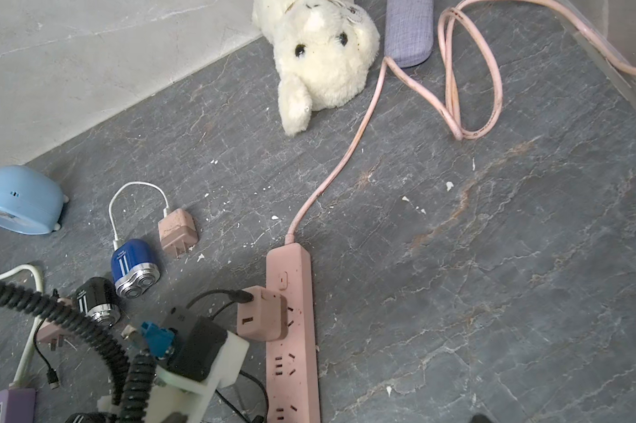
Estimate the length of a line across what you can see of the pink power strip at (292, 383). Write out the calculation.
Actual size ≈ 4.9 cm
Opposite edges: (266, 385), (318, 382)
Size in the image = √((318 − 266)² + (385 − 382)²) = 52 px
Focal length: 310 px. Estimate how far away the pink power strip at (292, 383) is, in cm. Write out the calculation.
Depth = focal length × actual size / size in the image = 310 × 4.9 / 52 = 29.2 cm
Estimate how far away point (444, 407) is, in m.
0.27
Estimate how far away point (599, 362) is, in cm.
25.0
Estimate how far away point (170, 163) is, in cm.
48.6
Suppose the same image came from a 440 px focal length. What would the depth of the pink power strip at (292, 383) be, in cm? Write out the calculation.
Depth = focal length × actual size / size in the image = 440 × 4.9 / 52 = 41.5 cm
